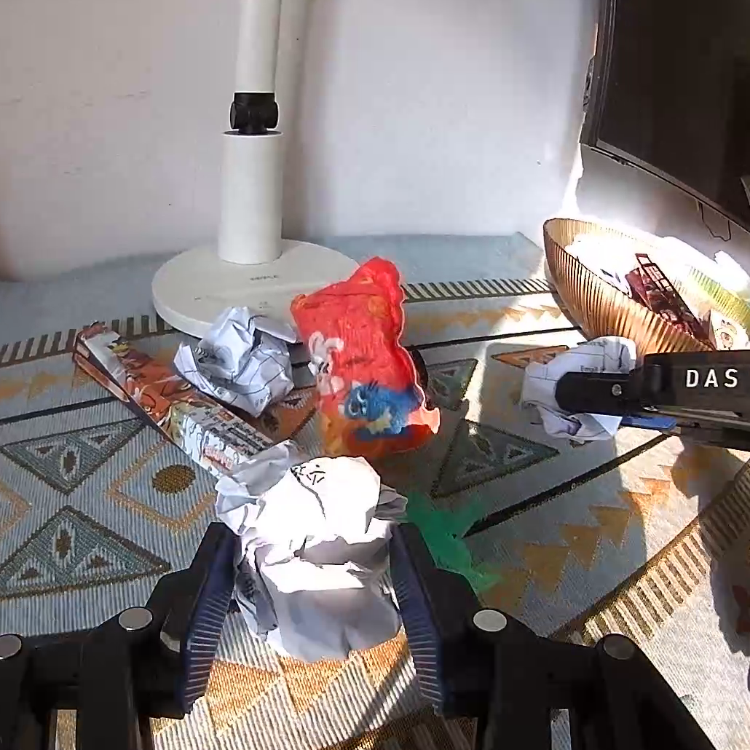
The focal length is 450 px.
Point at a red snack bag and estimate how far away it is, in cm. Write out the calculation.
Location: (373, 411)
Opposite edges: (343, 281), (387, 454)
Size in the image = √((387 - 343)² + (454 - 281)²) = 179 px
Physical size ≈ 7.6 cm
Depth = focal length · physical size / size in the image = 450 · 7.6 / 179 = 19.1 cm
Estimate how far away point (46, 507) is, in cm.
16.5
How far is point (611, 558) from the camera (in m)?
0.16
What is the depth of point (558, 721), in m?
0.11
